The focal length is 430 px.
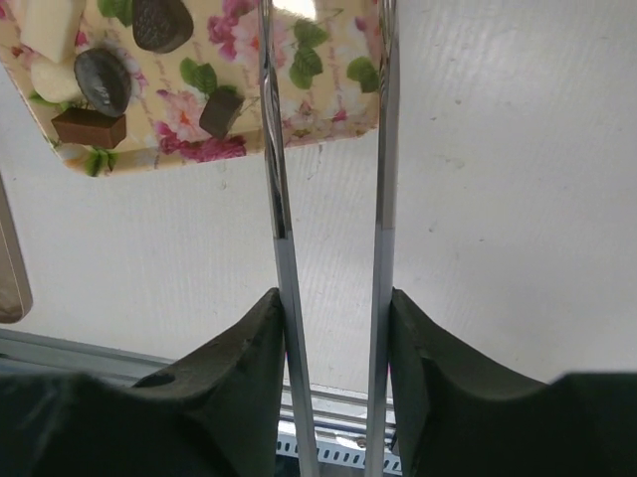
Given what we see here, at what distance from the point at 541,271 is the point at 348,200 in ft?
0.49

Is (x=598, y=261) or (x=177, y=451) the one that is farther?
(x=598, y=261)

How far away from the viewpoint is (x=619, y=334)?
32.5cm

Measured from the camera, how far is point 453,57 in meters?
0.23

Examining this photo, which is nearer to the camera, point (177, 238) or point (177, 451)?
point (177, 451)

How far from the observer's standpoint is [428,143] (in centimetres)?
26.2

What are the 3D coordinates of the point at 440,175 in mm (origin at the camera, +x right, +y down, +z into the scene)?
(78, -41, 272)

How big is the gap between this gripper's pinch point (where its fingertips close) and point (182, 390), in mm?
90

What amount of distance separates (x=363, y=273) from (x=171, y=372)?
0.821ft

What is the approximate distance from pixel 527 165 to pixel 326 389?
262mm

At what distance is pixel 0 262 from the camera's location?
1.155ft

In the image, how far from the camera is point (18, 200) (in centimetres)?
32.2

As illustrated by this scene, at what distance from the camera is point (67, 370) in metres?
0.43

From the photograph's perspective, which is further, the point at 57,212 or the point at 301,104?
the point at 57,212

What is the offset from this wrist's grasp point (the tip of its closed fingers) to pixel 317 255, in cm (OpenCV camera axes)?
(-0.8, -0.6, 16.9)

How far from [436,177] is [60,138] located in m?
0.24

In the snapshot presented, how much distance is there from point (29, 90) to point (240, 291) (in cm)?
18.9

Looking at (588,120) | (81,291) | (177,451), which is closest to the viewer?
(177,451)

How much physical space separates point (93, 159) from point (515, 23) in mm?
266

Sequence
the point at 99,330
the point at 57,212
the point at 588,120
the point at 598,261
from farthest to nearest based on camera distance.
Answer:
the point at 99,330, the point at 57,212, the point at 598,261, the point at 588,120

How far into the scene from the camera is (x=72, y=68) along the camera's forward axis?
0.814 ft

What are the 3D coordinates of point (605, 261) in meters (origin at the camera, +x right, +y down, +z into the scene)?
(0.203, 0.017, 0.291)

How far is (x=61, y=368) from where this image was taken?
0.43m

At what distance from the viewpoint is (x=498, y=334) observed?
339 millimetres

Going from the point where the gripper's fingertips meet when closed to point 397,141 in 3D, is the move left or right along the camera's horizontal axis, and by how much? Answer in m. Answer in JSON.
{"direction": "right", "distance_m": 0.040}

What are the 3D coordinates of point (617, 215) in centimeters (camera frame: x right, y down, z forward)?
(19.7, -1.5, 27.1)

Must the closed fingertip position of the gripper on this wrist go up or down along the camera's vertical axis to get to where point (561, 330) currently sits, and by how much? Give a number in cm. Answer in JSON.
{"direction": "down", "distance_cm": 5.4}
